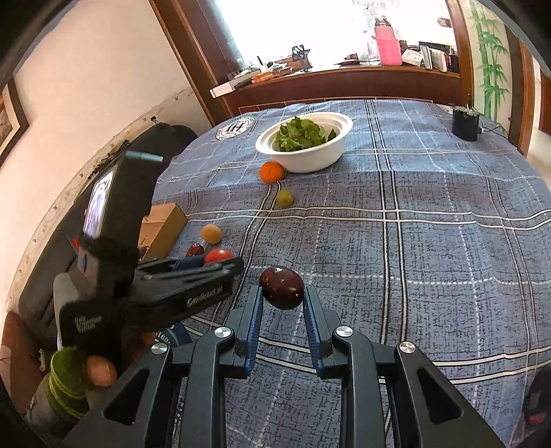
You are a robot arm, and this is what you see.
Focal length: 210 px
the dark purple fruit at (281, 288) distance to camera: 5 inches
the point at (113, 306) distance to camera: 3 inches
the point at (414, 292) distance to camera: 6 inches
the point at (141, 173) distance to camera: 4 inches
the point at (453, 215) distance to camera: 7 inches
the point at (233, 130) distance to camera: 22 inches
the point at (119, 338) distance from viewpoint: 3 inches
